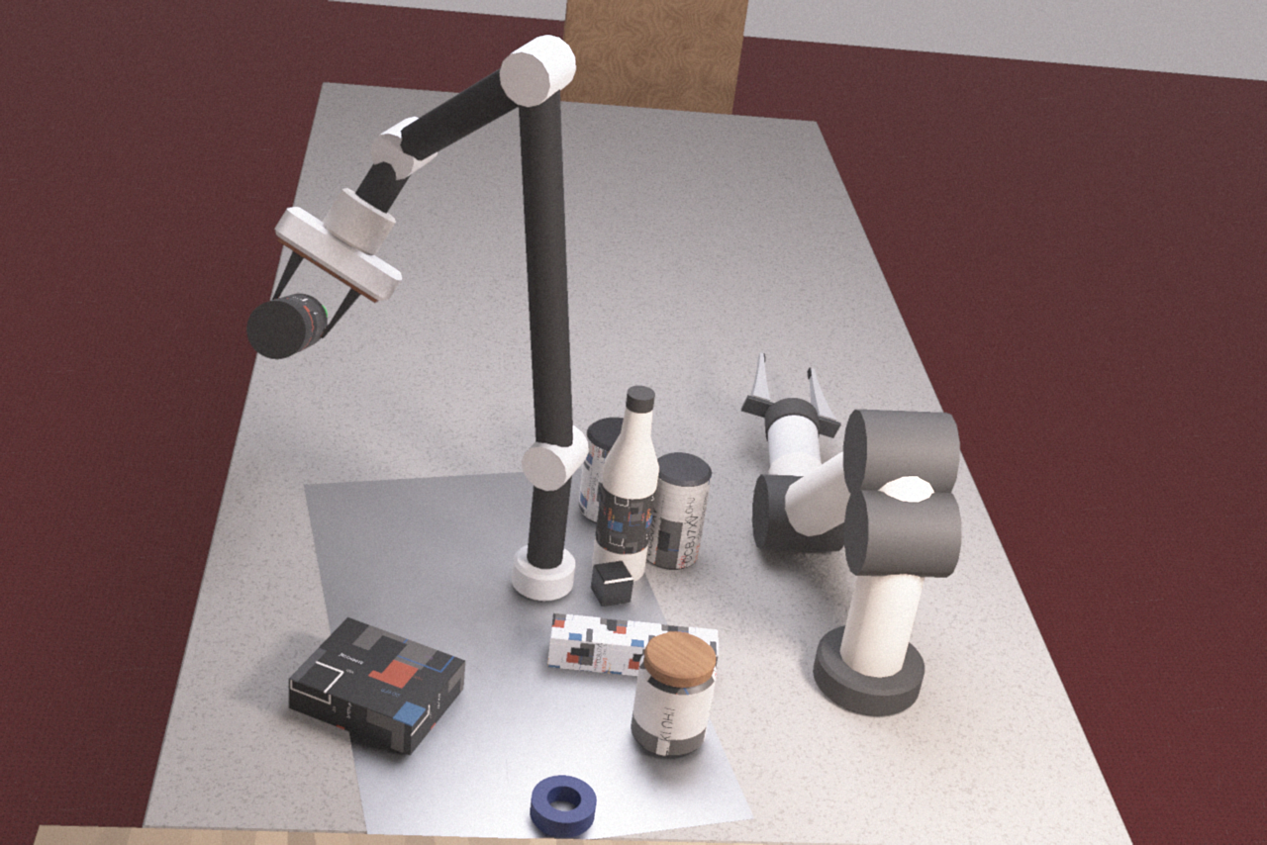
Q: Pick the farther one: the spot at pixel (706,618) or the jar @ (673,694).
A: the spot at pixel (706,618)
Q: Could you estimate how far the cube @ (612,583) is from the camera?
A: 1.79 metres
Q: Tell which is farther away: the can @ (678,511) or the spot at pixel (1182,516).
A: the spot at pixel (1182,516)
